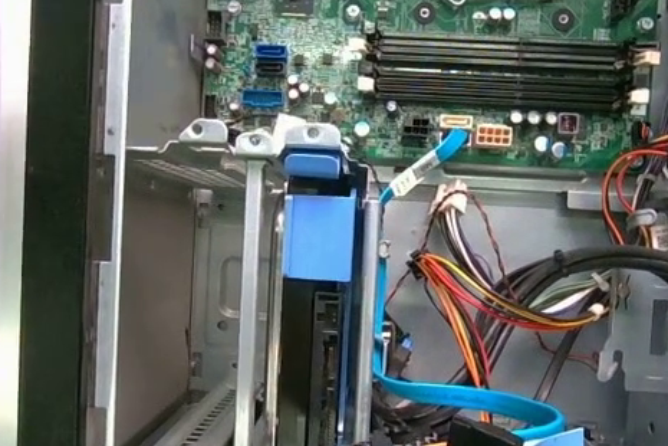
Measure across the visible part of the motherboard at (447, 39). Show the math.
Real size ≈ 24.7 cm
Edges: (206, 39), (655, 39)
Apparent size = 655 - 206 = 449 px
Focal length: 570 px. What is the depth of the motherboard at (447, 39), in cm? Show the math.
Distance from the camera = focal length · real size / apparent size = 570 · 24.7 / 449 = 31.4 cm
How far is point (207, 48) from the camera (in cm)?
31.8
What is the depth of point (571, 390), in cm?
33.0
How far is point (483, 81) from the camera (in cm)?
30.9
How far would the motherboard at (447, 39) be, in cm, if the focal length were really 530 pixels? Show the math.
Distance from the camera = focal length · real size / apparent size = 530 · 24.7 / 449 = 29.2 cm
